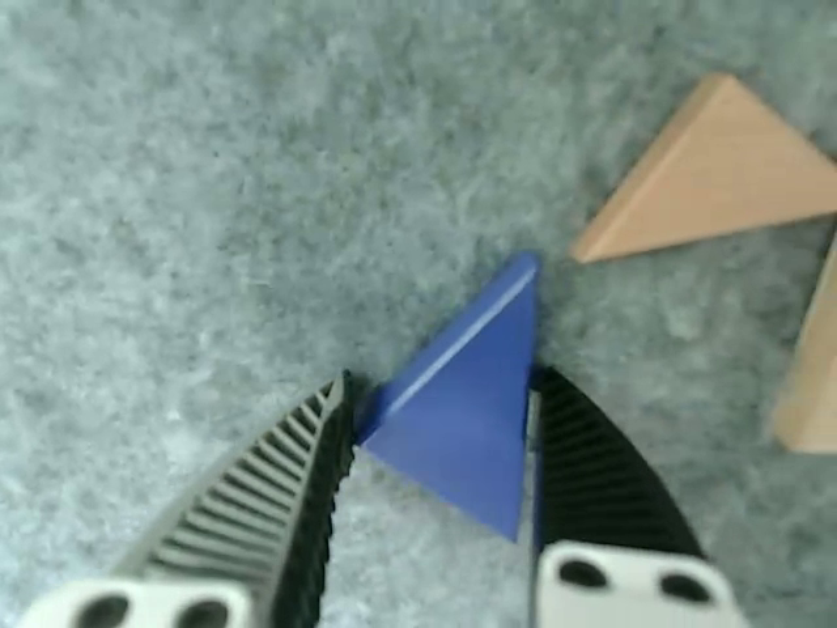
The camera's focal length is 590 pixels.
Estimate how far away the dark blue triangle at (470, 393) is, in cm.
11.7
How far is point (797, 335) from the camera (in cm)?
11.6
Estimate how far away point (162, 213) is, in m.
0.109
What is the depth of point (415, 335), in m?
0.117
